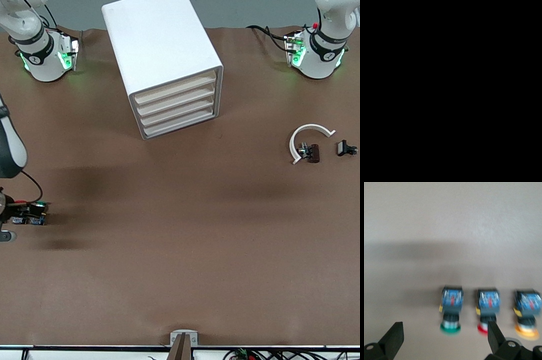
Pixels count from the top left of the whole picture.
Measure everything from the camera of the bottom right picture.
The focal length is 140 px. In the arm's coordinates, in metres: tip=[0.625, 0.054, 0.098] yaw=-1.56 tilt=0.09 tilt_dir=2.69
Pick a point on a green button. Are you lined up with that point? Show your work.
Green button: pixel (450, 310)
Spot straight below the gripper: (449, 300)
Offset right in the picture ~ 0.001 m
Offset up in the picture ~ -0.018 m
Picture right, in the arm's axes = (cos(yaw), sin(yaw)) = (cos(-1.56), sin(-1.56)) = (0.011, -1.000)
Picture up, in the arm's axes = (-sin(yaw), cos(yaw)) = (1.000, 0.011)
Move = offset right * picture right + offset up * picture up = 0.001 * (0.011, -1.000) + (-0.018) * (1.000, 0.011) = (-0.018, -0.001) m
New position = tip + move = (0.625, 0.054) + (-0.018, -0.001) = (0.607, 0.053) m
Distance to move = sqrt((-0.018)**2 + (-0.001)**2) = 0.018 m
Lined up (within 0.02 m)? 0.018 < 0.02, so yes
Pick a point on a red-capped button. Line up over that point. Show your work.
Red-capped button: pixel (487, 310)
Spot straight below the gripper: (449, 300)
Offset right in the picture ~ 0.062 m
Offset up in the picture ~ -0.019 m
Picture right, in the arm's axes = (cos(yaw), sin(yaw)) = (cos(-1.56), sin(-1.56)) = (0.011, -1.000)
Picture up, in the arm's axes = (-sin(yaw), cos(yaw)) = (1.000, 0.011)
Move = offset right * picture right + offset up * picture up = 0.062 * (0.011, -1.000) + (-0.019) * (1.000, 0.011) = (-0.018, -0.062) m
New position = tip + move = (0.625, 0.054) + (-0.018, -0.062) = (0.607, -0.008) m
Distance to move = sqrt((-0.018)**2 + (-0.062)**2) = 0.065 m
Already lined up (within 0.02 m)? 0.065 >= 0.02, so no
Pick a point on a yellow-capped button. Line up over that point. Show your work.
Yellow-capped button: pixel (527, 311)
Spot straight below the gripper: (449, 300)
Offset right in the picture ~ 0.129 m
Offset up in the picture ~ -0.023 m
Picture right, in the arm's axes = (cos(yaw), sin(yaw)) = (cos(-1.56), sin(-1.56)) = (0.011, -1.000)
Picture up, in the arm's axes = (-sin(yaw), cos(yaw)) = (1.000, 0.011)
Move = offset right * picture right + offset up * picture up = 0.129 * (0.011, -1.000) + (-0.023) * (1.000, 0.011) = (-0.022, -0.129) m
New position = tip + move = (0.625, 0.054) + (-0.022, -0.129) = (0.603, -0.075) m
Distance to move = sqrt((-0.022)**2 + (-0.129)**2) = 0.131 m
Already lined up (within 0.02 m)? 0.131 >= 0.02, so no
